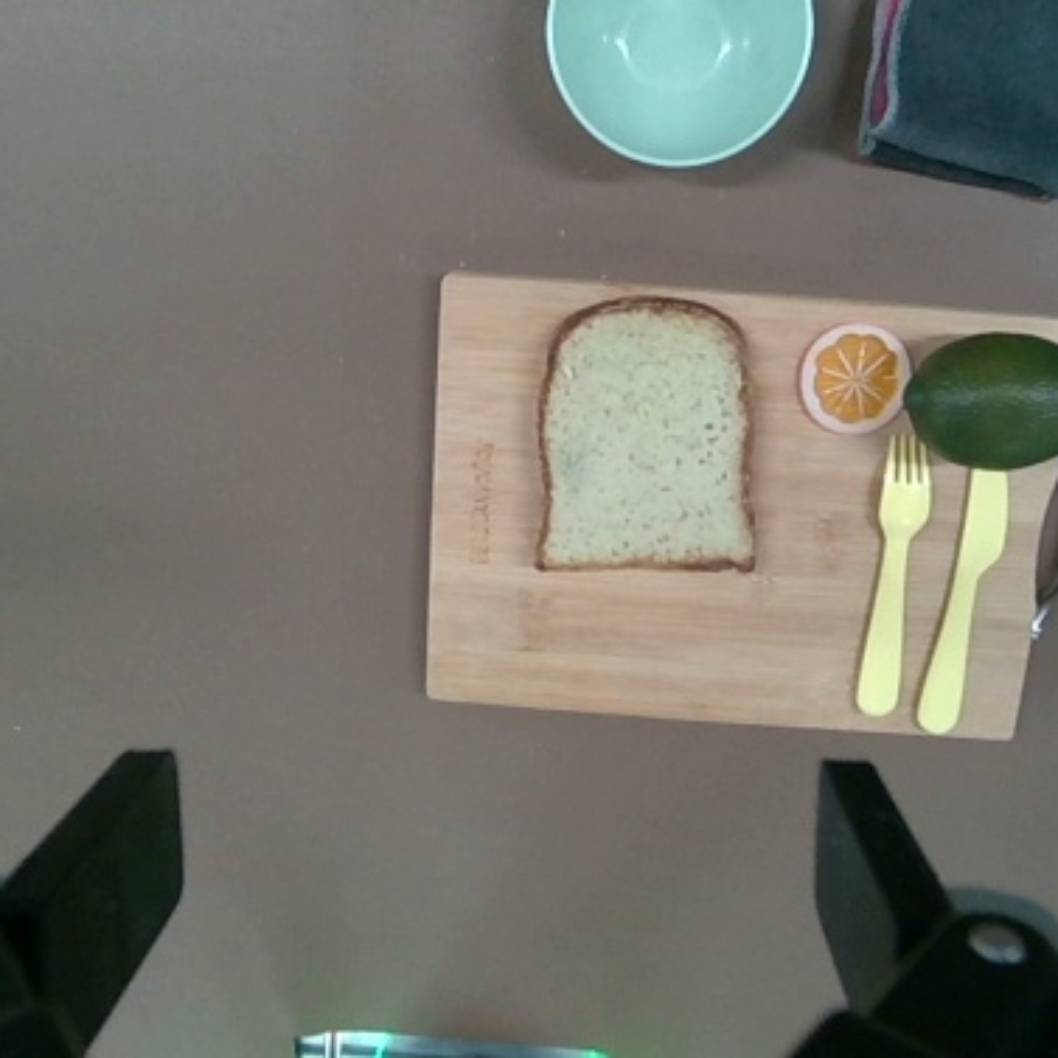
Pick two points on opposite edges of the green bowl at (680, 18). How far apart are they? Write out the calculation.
Actual size ≈ 12.0 cm
Opposite edges: (548, 29), (812, 29)
Size in pixels = 812 − 548 = 264 px
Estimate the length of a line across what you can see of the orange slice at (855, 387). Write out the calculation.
Actual size ≈ 5.6 cm
Opposite edges: (855, 324), (855, 433)
Size in pixels = 433 − 324 = 109 px
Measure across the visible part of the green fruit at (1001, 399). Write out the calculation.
Actual size ≈ 6.2 cm
Opposite edges: (995, 466), (1007, 335)
Size in pixels = √((1007 − 995)² + (466 − 335)²) = 132 px
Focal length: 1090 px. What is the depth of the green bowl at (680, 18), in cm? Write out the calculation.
Distance = focal length × actual size / size in pixels = 1090 × 12.0 / 264 = 49.5 cm
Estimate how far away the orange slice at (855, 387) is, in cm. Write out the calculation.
Distance = focal length × actual size / size in pixels = 1090 × 5.6 / 109 = 56.0 cm
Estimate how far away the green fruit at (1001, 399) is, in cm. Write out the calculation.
Distance = focal length × actual size / size in pixels = 1090 × 6.2 / 132 = 51.2 cm
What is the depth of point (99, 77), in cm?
54.9
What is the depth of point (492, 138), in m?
0.550
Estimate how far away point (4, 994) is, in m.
0.099
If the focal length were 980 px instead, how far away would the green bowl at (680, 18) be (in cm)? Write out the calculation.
Distance = focal length × actual size / size in pixels = 980 × 12.0 / 264 = 44.5 cm
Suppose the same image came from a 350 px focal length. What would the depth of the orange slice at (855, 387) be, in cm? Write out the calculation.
Distance = focal length × actual size / size in pixels = 350 × 5.6 / 109 = 18.0 cm
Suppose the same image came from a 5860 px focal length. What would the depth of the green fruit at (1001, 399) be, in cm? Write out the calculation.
Distance = focal length × actual size / size in pixels = 5860 × 6.2 / 132 = 275.2 cm
